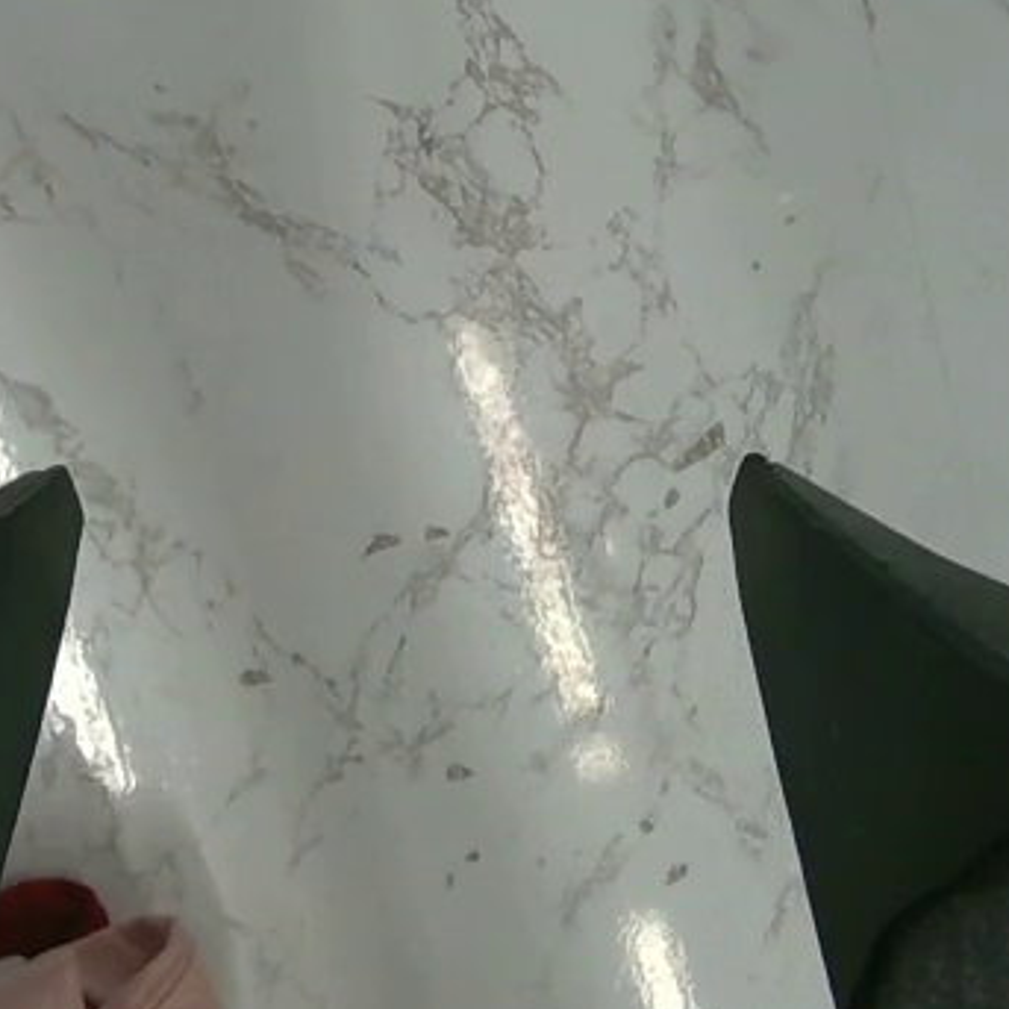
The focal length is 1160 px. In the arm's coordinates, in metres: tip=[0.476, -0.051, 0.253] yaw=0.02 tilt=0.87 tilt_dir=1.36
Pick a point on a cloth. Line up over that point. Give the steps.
Cloth: pixel (130, 989)
Where the gripper would land: (220, 375)
Gap right in the picture ≈ -0.033 m
Gap up in the picture ≈ -0.174 m
Picture right, in the arm's axes = (cos(yaw), sin(yaw)) = (cos(0.02), sin(0.02)) = (1.000, 0.020)
Picture up, in the arm's axes = (-sin(yaw), cos(yaw)) = (-0.020, 1.000)
Move = gap right * picture right + gap up * picture up = -0.033 * (1.000, 0.020) + (-0.174) * (-0.020, 1.000) = (-0.030, -0.175) m
Goal = tip + move = (0.476, -0.051) + (-0.030, -0.175) = (0.446, -0.226) m
Distance to move = sqrt((-0.030)^2 + (-0.175)^2) = 0.178 m
Lined up before the move (within 0.02 m)? 0.178 >= 0.02, so no
